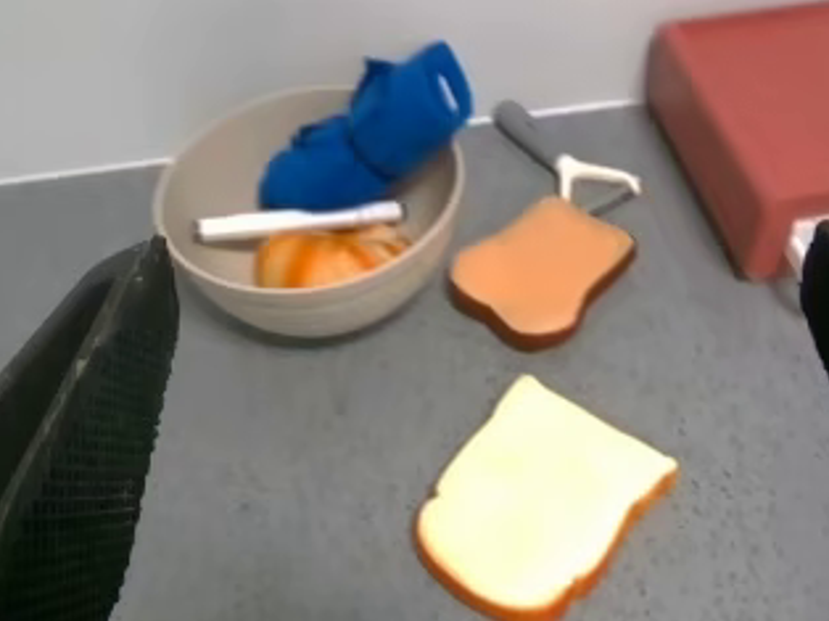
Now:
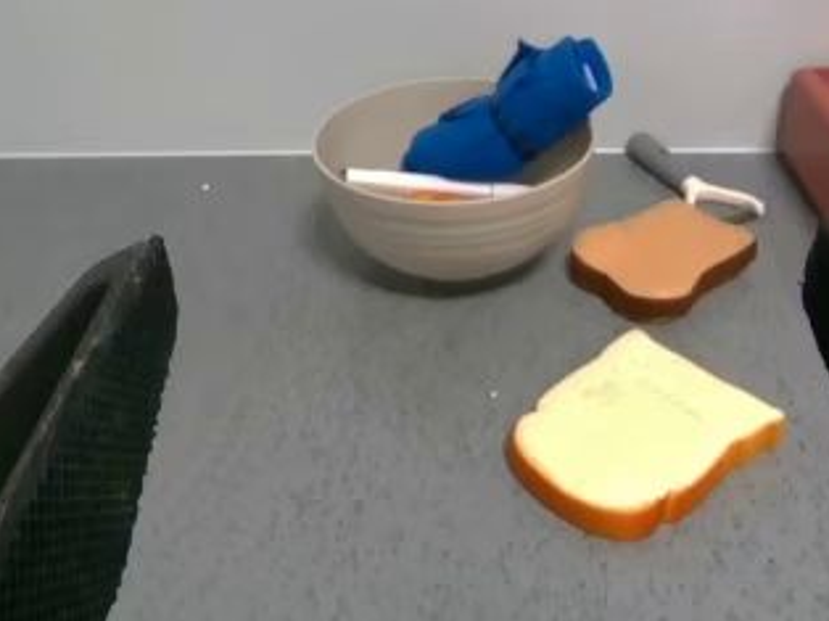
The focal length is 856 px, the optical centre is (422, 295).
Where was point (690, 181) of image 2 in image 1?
[563, 161]
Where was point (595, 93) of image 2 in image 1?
[454, 113]
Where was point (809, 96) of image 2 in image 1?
[675, 58]
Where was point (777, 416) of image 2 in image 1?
[671, 465]
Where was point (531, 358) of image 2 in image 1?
[425, 414]
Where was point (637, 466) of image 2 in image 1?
[543, 551]
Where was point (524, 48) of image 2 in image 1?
[373, 66]
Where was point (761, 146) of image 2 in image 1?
[631, 98]
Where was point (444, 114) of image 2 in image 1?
[296, 137]
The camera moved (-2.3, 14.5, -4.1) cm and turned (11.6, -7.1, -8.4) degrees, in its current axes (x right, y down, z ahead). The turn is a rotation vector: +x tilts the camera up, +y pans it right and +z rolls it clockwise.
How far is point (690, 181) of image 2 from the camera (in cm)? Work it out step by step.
Same point in image 1: (563, 161)
Lens distortion: small
Corrected for the turn = (563, 161) rotated by (-11.6, 7.1, 8.4) degrees = (679, 364)
Disparity in y = 364 - 181 = 183 px
Pixels from centre = 364 - 295 = 69 px
Depth = (focal length * move down - pixels from centre * move ahead) / disparity = (856 * 14.5 - 69 * (-4.1)) / 183 = (12412 - (-282.9)) / 183 = 12694.9 / 183 = 69.4 cm
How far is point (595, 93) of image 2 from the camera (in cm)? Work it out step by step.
Same point in image 1: (454, 113)
Lens distortion: small
Corrected for the turn = (454, 113) rotated by (-11.6, 7.1, 8.4) degrees = (573, 302)
Disparity in y = 302 - 93 = 209 px
Pixels from centre = 302 - 295 = 7 px
Depth = (focal length * move down - pixels from centre * move ahead) / disparity = (856 * 14.5 - 7 * (-4.1)) / 209 = (12412 - (-28.7)) / 209 = 12440.7 / 209 = 59.5 cm
